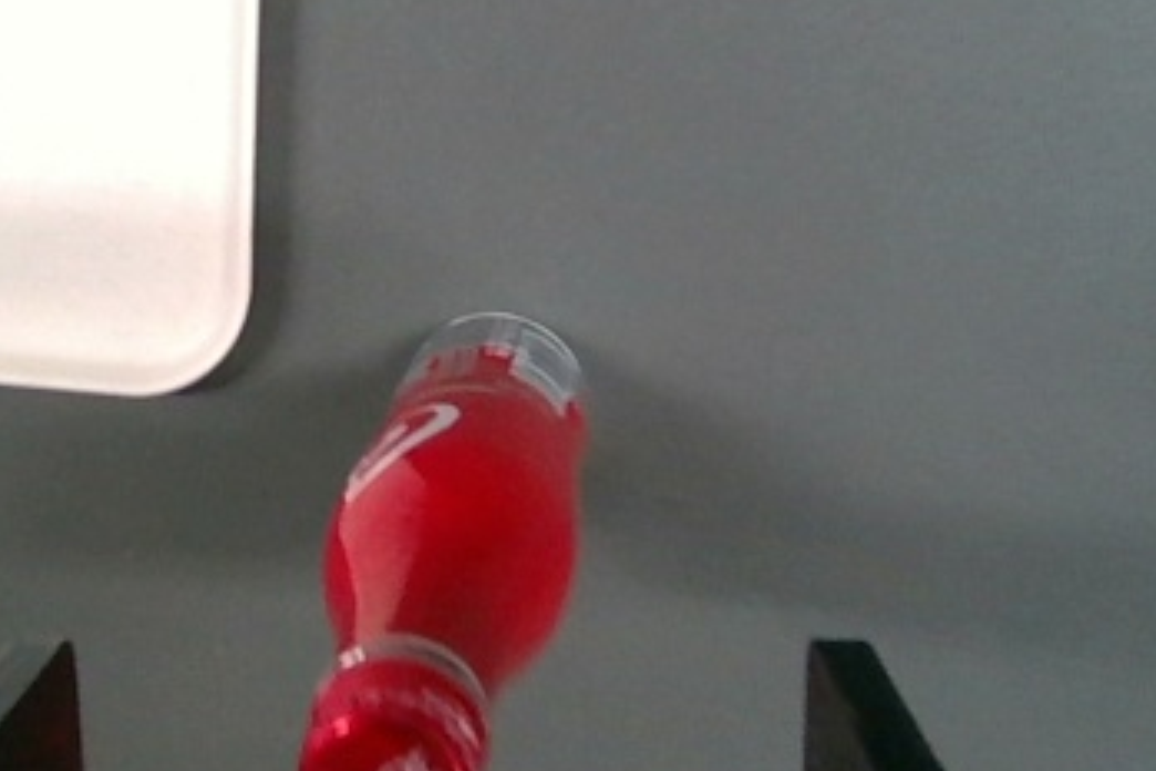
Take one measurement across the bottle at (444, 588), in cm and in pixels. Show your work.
Actual size ≈ 4.7 cm
Edges: (326, 549), (556, 626)
Apparent size = √((556 − 326)² + (626 − 549)²) = 243 px
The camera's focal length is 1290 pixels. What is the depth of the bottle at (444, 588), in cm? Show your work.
Depth = focal length × actual size / apparent size = 1290 × 4.7 / 243 = 25.0 cm
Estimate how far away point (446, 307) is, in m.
0.362
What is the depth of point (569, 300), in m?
0.359
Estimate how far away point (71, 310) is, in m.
0.366
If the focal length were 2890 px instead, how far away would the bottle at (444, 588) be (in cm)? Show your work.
Depth = focal length × actual size / apparent size = 2890 × 4.7 / 243 = 55.9 cm
